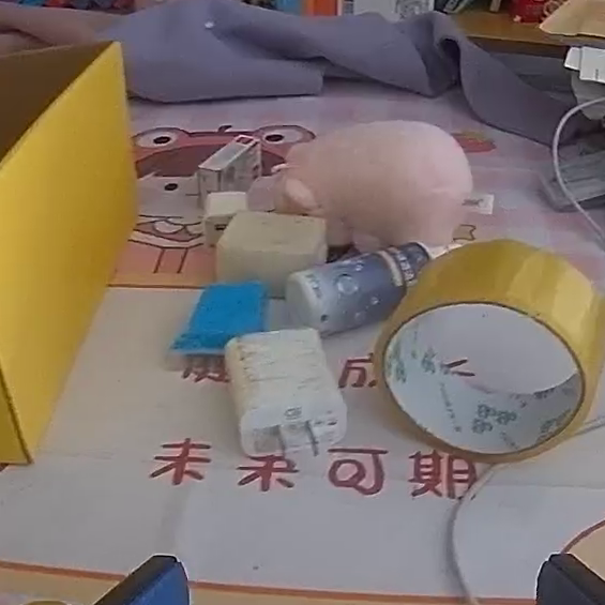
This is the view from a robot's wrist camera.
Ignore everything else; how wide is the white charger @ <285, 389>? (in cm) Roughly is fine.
I'd put it at 4 cm.
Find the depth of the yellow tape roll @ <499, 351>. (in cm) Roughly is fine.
I'd estimate 40 cm.
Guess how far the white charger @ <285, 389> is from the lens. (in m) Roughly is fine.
Its depth is about 0.33 m.
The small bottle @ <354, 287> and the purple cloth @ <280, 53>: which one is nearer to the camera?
Looks like the small bottle.
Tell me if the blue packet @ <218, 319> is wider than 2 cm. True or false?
true
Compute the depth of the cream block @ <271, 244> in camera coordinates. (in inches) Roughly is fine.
Roughly 16 in from the viewpoint.
